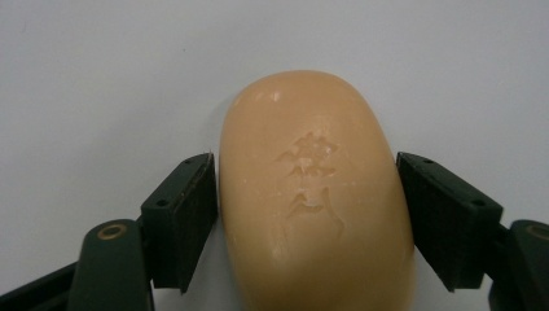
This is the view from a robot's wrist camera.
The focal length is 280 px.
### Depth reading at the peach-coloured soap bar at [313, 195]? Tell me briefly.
72 millimetres, roughly.

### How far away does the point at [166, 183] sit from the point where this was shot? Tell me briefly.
75 millimetres.

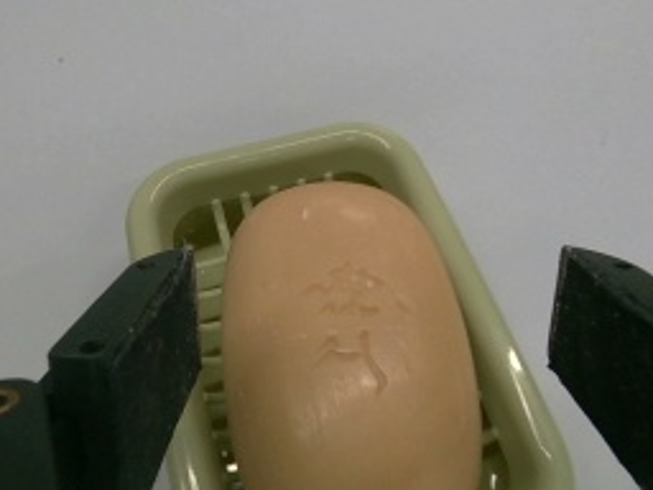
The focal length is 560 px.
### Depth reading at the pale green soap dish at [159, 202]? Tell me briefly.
149 millimetres, roughly.

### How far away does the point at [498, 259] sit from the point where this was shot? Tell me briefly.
180 millimetres.

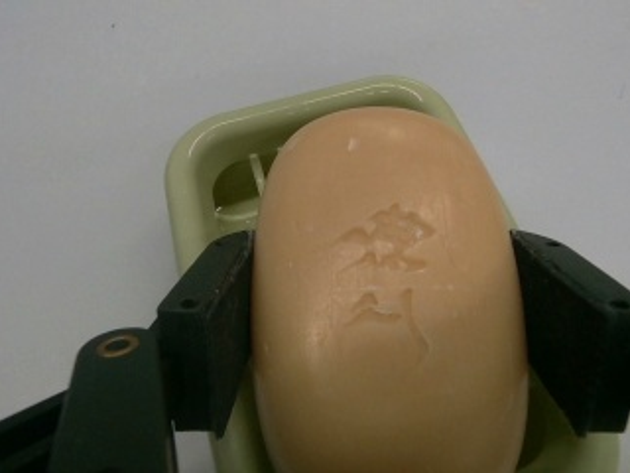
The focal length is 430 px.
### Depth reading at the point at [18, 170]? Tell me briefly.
158 millimetres, roughly.

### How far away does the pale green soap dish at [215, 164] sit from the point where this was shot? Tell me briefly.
125 millimetres.

